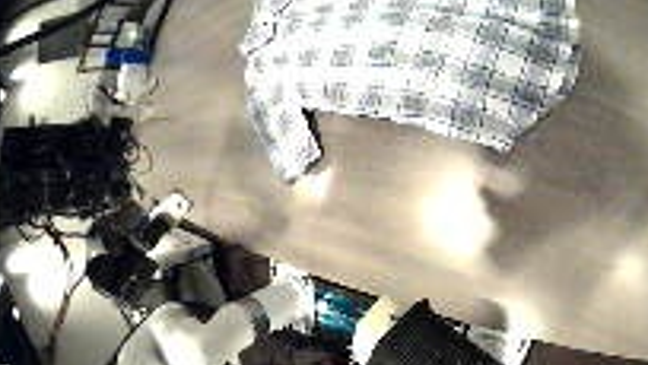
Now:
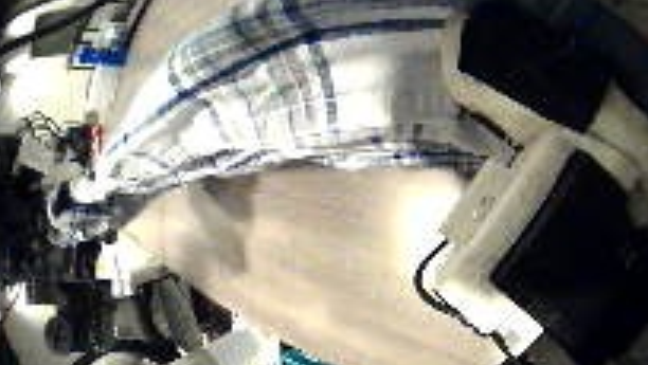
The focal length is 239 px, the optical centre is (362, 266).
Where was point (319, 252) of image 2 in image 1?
[352, 200]
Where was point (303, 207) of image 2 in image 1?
[340, 168]
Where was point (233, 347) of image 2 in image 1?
[274, 293]
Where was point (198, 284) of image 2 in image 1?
[245, 242]
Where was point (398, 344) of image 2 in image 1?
[412, 265]
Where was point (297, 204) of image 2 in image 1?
[335, 166]
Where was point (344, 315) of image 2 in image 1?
[371, 247]
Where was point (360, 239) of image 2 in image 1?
[382, 187]
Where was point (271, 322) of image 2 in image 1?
[312, 262]
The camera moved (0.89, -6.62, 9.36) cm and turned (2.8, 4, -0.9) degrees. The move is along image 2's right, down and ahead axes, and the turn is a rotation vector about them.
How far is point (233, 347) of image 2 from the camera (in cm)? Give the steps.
Same point in image 1: (274, 293)
Lens distortion: too large to triangulate
Estimated depth ~ 40.3 cm
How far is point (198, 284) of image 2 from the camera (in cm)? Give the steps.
Same point in image 1: (245, 242)
Lens distortion: too large to triangulate
Estimated depth ~ 38.4 cm
